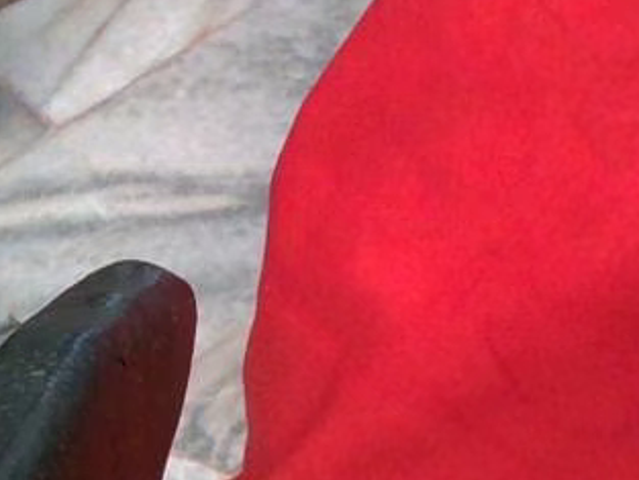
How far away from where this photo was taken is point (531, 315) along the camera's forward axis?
25.9cm

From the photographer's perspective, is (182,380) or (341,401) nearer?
(182,380)

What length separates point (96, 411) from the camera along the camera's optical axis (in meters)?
0.074

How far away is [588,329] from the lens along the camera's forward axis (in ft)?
0.812

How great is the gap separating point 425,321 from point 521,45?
0.323 ft

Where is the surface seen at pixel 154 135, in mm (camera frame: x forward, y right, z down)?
(792, -152, -97)

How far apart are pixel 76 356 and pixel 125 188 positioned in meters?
0.703

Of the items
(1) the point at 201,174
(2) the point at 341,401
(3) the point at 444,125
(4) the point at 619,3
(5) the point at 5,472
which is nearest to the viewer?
(5) the point at 5,472

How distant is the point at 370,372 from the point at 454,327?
44 millimetres

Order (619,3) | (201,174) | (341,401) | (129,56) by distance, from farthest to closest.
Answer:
(129,56) > (201,174) > (341,401) > (619,3)

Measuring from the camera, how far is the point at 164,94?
822 mm

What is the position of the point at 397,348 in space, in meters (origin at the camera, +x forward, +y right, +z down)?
(0.298, 0.028, 0.039)

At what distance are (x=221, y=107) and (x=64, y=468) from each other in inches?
29.65

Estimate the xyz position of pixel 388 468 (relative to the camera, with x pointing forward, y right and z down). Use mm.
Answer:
(307, 26, 85)

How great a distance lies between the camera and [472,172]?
273mm

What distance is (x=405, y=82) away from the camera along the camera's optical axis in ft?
0.965

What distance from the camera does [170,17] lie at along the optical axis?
88.6cm

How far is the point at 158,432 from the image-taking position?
92 mm

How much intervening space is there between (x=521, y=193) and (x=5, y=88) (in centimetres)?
70.7

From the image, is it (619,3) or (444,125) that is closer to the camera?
(619,3)

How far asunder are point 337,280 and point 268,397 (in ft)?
0.226

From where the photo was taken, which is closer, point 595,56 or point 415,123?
point 595,56

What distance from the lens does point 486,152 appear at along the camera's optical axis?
26.9 centimetres
